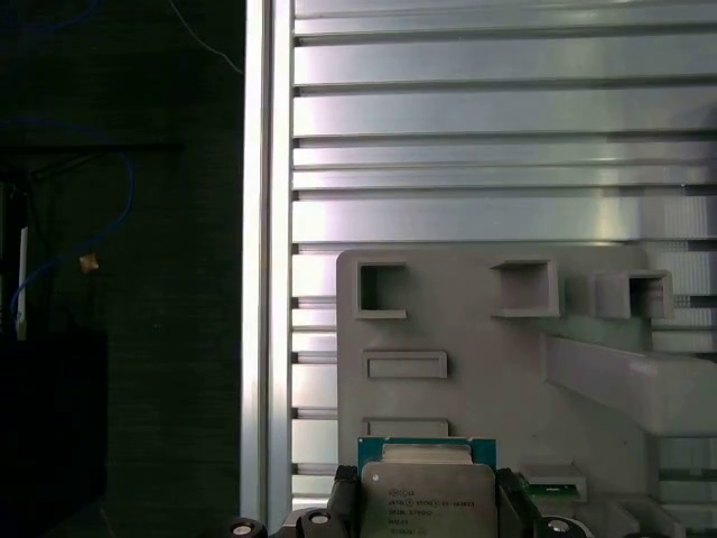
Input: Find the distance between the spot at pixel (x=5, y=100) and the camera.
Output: 1197 millimetres
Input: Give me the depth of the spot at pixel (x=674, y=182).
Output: 312 millimetres
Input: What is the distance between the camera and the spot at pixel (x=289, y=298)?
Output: 321 millimetres
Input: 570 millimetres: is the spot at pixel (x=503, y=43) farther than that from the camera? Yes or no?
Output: no
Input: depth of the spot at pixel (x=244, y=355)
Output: 317 millimetres
